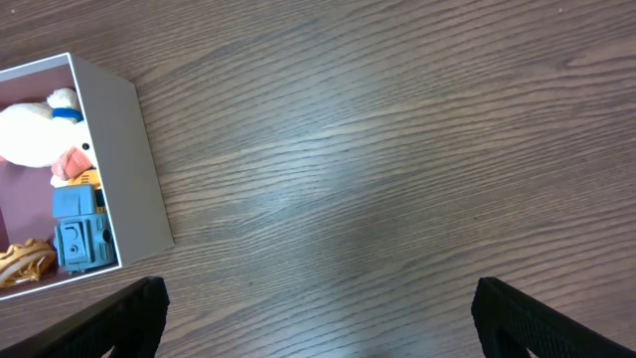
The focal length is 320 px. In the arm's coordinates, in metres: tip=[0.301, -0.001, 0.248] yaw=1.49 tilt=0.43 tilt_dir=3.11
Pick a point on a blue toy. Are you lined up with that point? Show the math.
Blue toy: pixel (84, 248)
Where the gripper would land: (321, 210)
Offset right in the picture ~ -0.217 m
Offset up in the picture ~ -0.031 m
Picture right, in the arm's axes = (cos(yaw), sin(yaw)) = (cos(1.49), sin(1.49)) = (0.081, 0.997)
Picture up, in the arm's axes = (-sin(yaw), cos(yaw)) = (-0.997, 0.081)
Move = offset right * picture right + offset up * picture up = -0.217 * (0.081, 0.997) + (-0.031) * (-0.997, 0.081) = (0.013, -0.219) m
New position = tip + move = (0.301, -0.001) + (0.013, -0.219) = (0.314, -0.220) m
Distance to move = sqrt(0.013**2 + (-0.219)**2) = 0.219 m
Lined up (within 0.02 m)? 0.219 >= 0.02, so no
